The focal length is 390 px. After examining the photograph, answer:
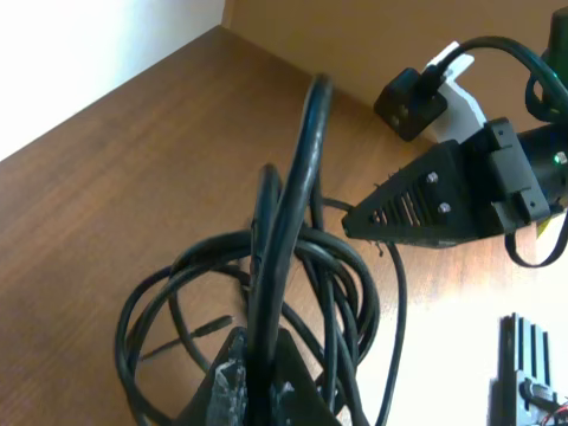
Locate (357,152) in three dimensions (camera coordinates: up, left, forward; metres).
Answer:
(0.118, -0.141, 0.749)

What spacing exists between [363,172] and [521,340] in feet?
1.180

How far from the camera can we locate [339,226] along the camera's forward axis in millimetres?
617

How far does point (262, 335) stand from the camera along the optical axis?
80mm

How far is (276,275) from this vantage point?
0.081 metres

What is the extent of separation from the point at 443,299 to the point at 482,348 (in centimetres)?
8.3

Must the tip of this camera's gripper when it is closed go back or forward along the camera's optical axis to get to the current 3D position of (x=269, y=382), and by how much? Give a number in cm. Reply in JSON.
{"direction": "back", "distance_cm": 2.0}

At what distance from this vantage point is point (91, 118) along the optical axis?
59.2 cm

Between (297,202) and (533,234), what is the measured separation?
0.836 metres

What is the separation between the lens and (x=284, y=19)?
0.825m

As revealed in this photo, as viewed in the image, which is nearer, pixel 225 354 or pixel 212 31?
pixel 225 354

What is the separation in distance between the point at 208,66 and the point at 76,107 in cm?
28.6

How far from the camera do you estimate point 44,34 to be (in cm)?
46.0

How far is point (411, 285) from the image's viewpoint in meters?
0.593

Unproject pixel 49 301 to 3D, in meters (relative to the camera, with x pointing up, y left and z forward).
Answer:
(-0.099, 0.263, 0.415)

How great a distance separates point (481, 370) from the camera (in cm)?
54.2

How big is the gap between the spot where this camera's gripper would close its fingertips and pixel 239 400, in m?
0.034

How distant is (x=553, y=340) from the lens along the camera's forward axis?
61.7cm

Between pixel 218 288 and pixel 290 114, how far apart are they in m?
0.407

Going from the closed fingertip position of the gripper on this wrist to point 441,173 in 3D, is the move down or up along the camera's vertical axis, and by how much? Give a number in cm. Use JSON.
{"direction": "up", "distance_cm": 6.0}

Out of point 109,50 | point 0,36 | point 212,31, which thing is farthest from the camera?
point 212,31

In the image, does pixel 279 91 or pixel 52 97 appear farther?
pixel 279 91

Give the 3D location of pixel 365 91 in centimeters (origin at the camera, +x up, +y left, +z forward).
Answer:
(26.5, -17.5, 84.6)

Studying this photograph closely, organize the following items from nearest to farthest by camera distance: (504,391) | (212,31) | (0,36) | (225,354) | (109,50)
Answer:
1. (225,354)
2. (0,36)
3. (504,391)
4. (109,50)
5. (212,31)

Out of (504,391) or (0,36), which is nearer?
(0,36)

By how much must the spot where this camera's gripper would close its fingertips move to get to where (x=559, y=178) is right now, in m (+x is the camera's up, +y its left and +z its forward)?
(0.056, -0.183, 0.159)
